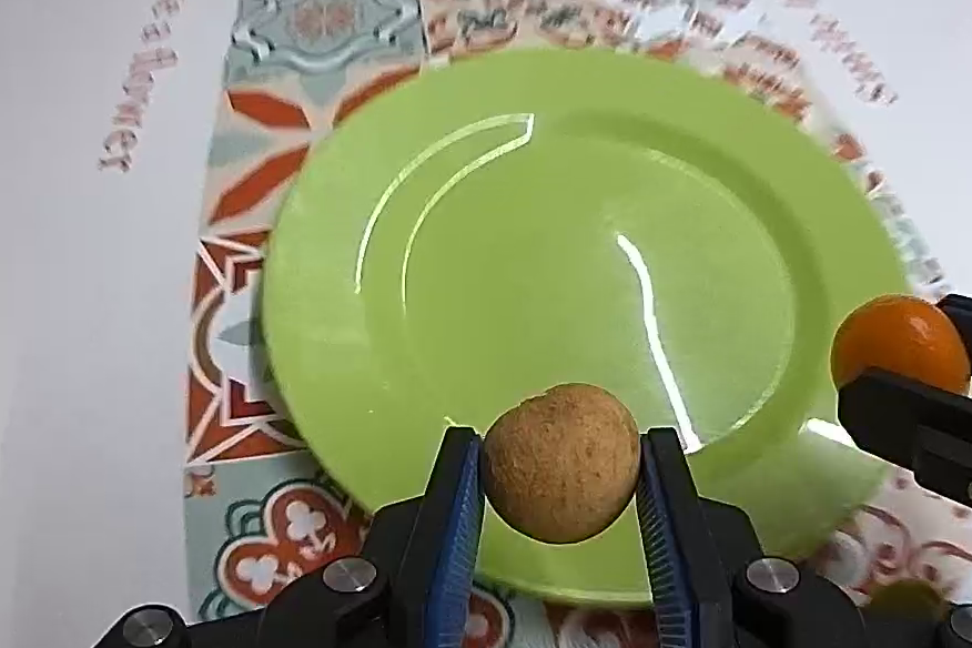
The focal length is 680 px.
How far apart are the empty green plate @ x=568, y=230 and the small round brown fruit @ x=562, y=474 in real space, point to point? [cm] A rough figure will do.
14 centimeters

